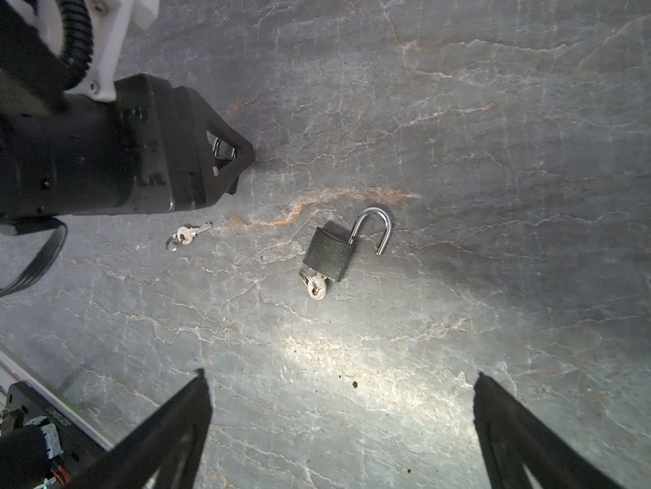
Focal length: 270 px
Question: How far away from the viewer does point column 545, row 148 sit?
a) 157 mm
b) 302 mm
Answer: a)

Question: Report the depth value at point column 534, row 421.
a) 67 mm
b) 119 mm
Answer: a)

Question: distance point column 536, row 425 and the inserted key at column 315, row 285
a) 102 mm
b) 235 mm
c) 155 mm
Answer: c)

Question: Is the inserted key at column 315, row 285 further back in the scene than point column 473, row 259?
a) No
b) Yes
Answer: b)

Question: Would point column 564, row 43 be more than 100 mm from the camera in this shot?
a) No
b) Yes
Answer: b)

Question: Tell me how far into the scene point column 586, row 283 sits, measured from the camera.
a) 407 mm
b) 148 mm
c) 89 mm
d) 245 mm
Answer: b)

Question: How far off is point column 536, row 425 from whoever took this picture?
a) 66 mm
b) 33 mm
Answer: a)

